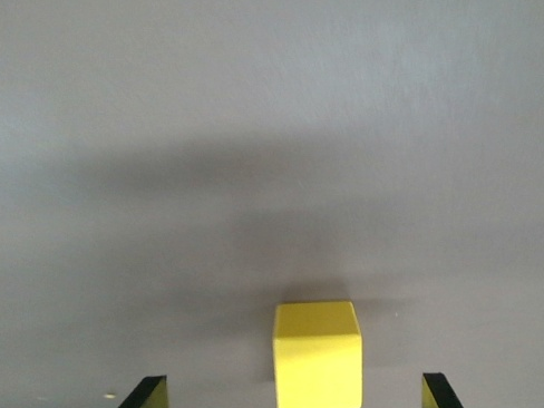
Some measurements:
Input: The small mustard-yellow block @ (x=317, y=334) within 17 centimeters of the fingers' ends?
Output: yes
